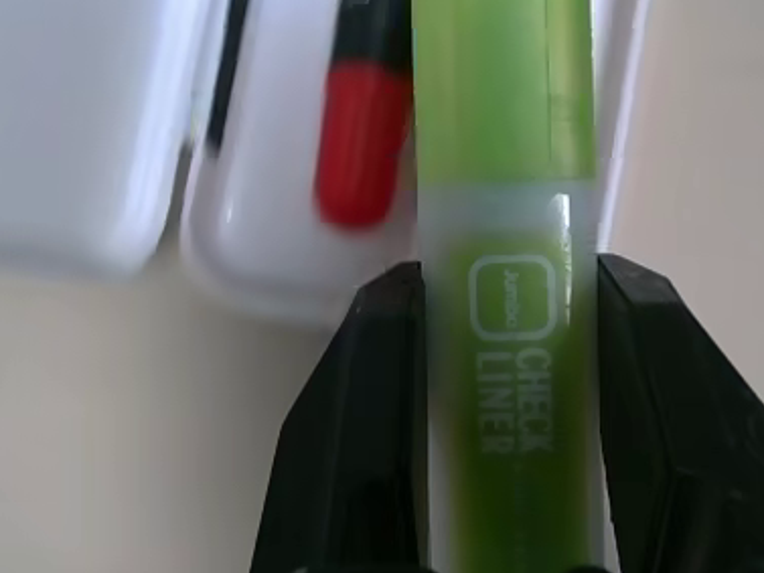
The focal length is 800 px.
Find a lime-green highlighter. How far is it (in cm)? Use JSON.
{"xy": [501, 7], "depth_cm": 10.8}
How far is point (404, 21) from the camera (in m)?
0.166
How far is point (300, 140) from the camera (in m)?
0.172
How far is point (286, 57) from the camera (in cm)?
17.4
